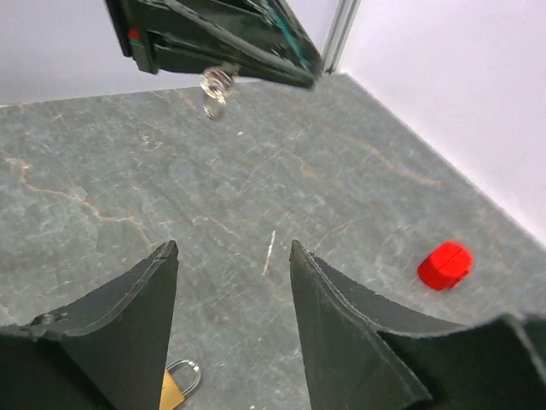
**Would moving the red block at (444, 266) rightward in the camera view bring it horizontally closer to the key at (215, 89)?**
no

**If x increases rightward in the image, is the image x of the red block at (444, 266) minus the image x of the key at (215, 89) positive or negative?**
positive

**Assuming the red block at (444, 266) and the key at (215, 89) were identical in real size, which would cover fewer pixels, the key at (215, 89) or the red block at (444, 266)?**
the red block

